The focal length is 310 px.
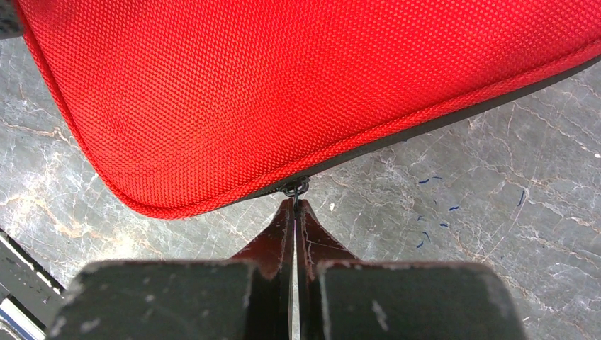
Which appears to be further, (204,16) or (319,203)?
(319,203)

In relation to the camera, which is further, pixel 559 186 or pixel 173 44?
pixel 559 186

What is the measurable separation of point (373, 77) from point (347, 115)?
0.015 m

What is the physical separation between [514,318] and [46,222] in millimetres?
334

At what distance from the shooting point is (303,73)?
10.7 centimetres

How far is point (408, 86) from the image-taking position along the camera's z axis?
0.105 m

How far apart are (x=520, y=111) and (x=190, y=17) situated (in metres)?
0.199

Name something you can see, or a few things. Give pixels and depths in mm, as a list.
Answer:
- kit (283,93): 110 mm

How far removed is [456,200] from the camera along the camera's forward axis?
208 mm

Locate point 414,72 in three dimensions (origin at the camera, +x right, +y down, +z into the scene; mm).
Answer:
(39, -33, 103)

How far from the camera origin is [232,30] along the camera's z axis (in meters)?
0.108

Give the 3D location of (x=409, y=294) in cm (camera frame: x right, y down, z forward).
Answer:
(1.2, 1.3, 3.2)

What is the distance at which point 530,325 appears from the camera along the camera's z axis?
21.5 centimetres

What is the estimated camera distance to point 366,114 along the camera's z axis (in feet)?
0.356

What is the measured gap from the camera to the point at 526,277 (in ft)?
0.689

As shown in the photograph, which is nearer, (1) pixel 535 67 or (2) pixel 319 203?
(1) pixel 535 67

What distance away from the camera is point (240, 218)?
0.234 metres

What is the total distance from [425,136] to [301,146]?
12.4 cm
